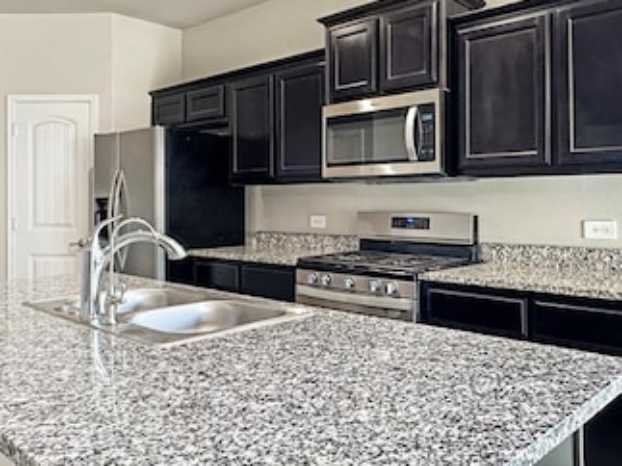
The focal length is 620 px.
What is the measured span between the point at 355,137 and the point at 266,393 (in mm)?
2395

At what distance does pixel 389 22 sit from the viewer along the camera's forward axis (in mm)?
3104

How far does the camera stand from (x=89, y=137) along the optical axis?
4.69 meters

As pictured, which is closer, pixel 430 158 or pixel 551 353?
pixel 551 353

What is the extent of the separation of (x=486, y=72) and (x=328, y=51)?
2.96ft

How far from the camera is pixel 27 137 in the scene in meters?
4.66

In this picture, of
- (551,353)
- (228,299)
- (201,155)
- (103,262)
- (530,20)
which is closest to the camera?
(551,353)

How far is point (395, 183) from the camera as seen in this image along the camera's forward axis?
3.58m

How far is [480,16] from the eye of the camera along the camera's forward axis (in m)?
2.88

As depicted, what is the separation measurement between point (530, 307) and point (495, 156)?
2.46 ft

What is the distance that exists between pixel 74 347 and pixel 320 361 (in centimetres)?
56

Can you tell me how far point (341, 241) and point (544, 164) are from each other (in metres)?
1.49

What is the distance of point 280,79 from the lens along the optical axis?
381 cm

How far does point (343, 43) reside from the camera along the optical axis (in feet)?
10.9

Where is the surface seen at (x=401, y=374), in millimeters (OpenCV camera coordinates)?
(172, 269, 1221)

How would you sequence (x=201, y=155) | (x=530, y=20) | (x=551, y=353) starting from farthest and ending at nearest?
(x=201, y=155), (x=530, y=20), (x=551, y=353)

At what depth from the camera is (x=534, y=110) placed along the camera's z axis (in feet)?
8.96

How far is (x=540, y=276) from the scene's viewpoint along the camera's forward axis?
8.87 ft

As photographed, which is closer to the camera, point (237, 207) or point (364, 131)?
point (364, 131)

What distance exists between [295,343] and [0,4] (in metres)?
4.19

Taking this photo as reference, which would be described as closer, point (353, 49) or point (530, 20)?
point (530, 20)

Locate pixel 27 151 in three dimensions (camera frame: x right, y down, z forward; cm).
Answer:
(-219, -64, 467)

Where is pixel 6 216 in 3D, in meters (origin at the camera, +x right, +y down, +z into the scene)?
(-2.33, -0.13, 4.65)
